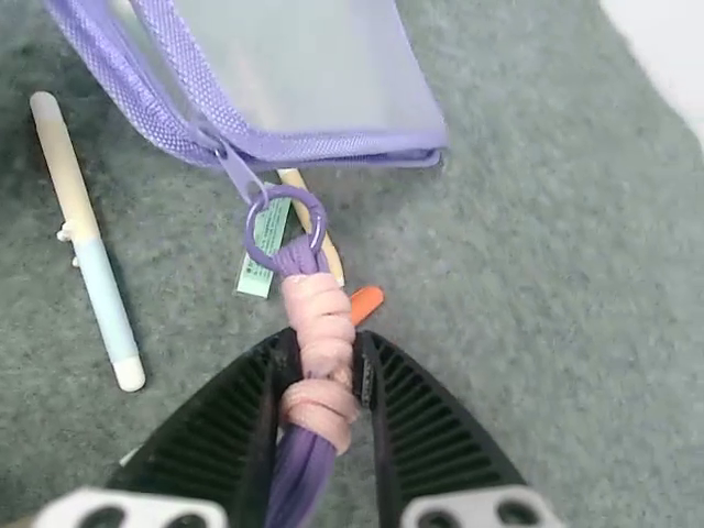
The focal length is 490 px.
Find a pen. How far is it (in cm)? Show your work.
Position in the image: (89, 243)
Opposite edges: (33, 93), (130, 392)
Apparent size = √((130 - 33)² + (392 - 93)²) = 314 px
Actual size ≈ 14.3 cm
Distance = focal length · actual size / apparent size = 490 · 14.3 / 314 = 22.3 cm
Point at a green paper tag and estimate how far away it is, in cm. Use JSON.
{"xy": [256, 279], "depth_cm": 24.6}
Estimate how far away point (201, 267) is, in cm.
25.1
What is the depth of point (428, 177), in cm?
32.0
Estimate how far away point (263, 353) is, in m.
0.12
